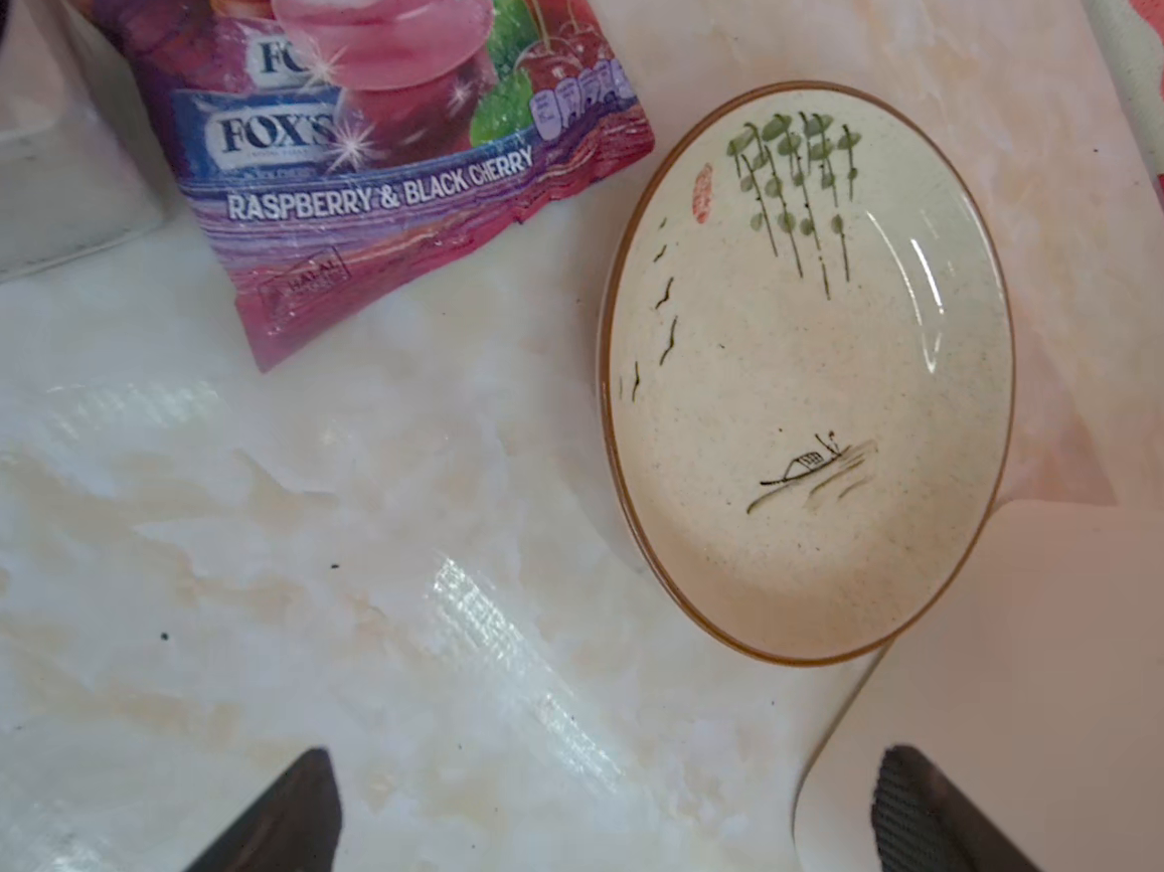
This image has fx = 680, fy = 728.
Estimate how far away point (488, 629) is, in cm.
20.0
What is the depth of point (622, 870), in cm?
22.3
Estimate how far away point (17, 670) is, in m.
0.154
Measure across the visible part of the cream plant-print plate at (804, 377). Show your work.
Real size ≈ 17.5 cm
Opposite edges: (782, 85), (833, 663)
Apparent size = √((833 − 782)² + (663 − 85)²) = 580 px
